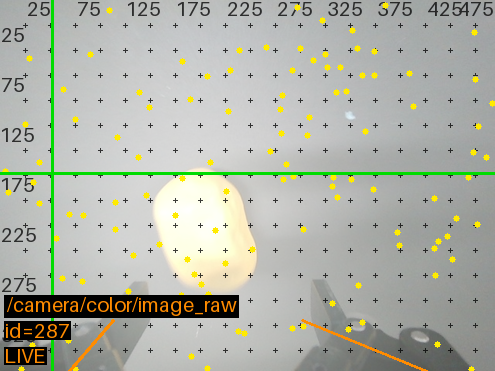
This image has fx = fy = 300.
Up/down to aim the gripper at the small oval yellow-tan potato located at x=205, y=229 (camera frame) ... up
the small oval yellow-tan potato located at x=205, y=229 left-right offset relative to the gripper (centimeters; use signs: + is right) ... -1.8
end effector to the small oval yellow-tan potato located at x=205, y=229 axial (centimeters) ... 2.7
